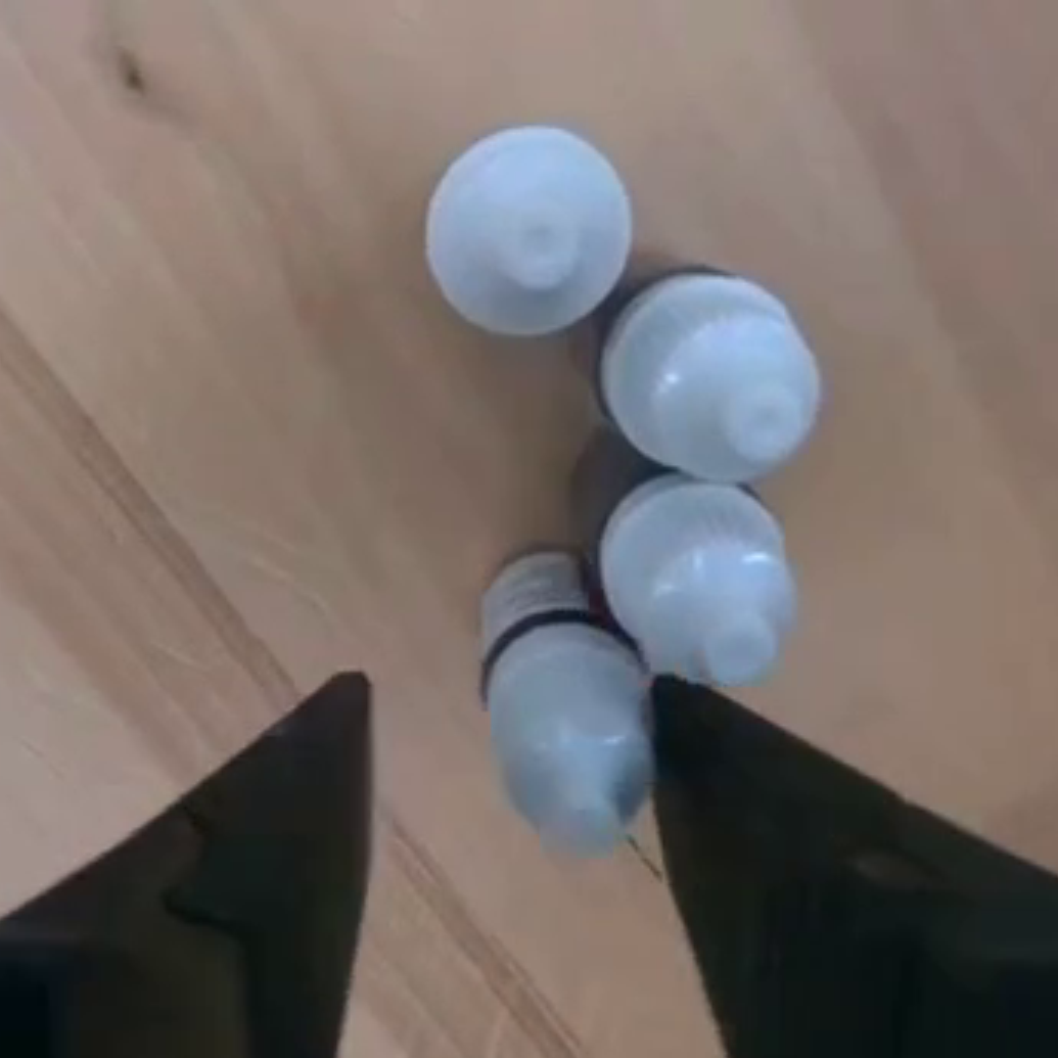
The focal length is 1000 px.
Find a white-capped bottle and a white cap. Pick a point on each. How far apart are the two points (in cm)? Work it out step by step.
White-capped bottle: pixel (568, 679), depth ≈ 10.0 cm
White cap: pixel (525, 210), depth ≈ 8.0 cm
Offset in the image plane ≈ 4.1 cm
Depth offset = 10.0 − 8.0 = 2.0 cm
Straight-line distance = √(offset in the image plane² + depth offset²) = √(4.1² + 2.0²) = 4.6 cm
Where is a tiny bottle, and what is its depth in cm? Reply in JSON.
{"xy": [697, 581], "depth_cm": 8.6}
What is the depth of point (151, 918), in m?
0.055
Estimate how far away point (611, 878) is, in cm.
14.6
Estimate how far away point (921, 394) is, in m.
0.120
